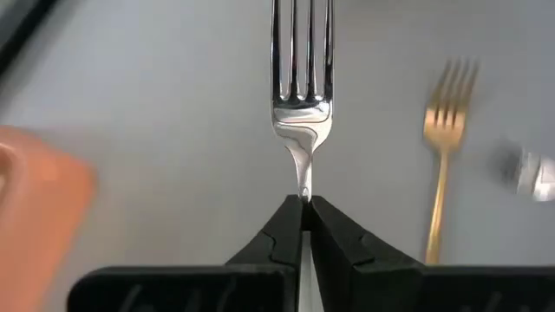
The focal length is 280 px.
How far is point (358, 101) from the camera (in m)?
0.208
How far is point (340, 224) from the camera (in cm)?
7.9
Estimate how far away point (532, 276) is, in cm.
3.5
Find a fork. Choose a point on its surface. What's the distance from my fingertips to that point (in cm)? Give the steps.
Where the fingertips would meet: at (306, 207), depth ~ 11.0 cm
Fork: at (301, 111), depth ~ 10.8 cm
Forward = object depth - fingertip depth = 10.8 - 11.0 = -0.2 cm
Right of the fingertips ~ -0.2 cm
Down from the fingertips ~ -3.7 cm
Straight-line distance = sqrt(forward**2 + right**2 + down**2) = sqrt((-0.2)**2 + (-0.2)**2 + (-3.7)**2) = 3.7 cm
